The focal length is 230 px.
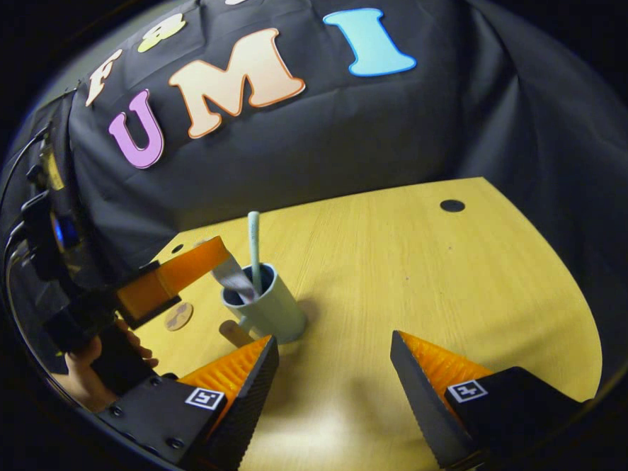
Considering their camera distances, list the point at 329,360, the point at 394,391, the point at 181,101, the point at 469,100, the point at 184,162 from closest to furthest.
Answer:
the point at 394,391, the point at 329,360, the point at 469,100, the point at 181,101, the point at 184,162

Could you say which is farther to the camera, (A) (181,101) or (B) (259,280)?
(A) (181,101)

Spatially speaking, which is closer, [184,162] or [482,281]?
[482,281]

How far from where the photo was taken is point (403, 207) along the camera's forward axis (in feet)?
1.561

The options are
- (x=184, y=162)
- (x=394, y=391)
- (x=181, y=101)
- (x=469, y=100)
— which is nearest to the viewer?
(x=394, y=391)

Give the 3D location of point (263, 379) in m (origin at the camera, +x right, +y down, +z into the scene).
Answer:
(-0.030, 0.090, 0.099)

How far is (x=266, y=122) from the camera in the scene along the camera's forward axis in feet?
1.704

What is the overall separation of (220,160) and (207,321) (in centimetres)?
50.5

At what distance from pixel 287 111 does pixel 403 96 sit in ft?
0.952

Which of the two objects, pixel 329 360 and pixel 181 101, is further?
pixel 181 101

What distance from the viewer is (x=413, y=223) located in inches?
16.15

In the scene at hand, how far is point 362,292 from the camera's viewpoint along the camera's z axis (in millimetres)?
309

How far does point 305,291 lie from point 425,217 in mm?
286

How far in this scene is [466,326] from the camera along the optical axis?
0.200 m

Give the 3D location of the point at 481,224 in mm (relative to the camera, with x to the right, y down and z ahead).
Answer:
(304, -25, 334)

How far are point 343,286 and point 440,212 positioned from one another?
27.1cm

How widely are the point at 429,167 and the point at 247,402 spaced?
0.635 meters

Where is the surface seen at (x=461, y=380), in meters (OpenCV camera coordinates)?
(0.067, 0.076, 0.067)

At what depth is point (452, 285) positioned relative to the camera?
0.258m

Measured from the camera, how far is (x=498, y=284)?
22.4cm

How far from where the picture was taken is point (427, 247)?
1.120ft

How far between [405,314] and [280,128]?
0.546m

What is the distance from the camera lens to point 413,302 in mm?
262
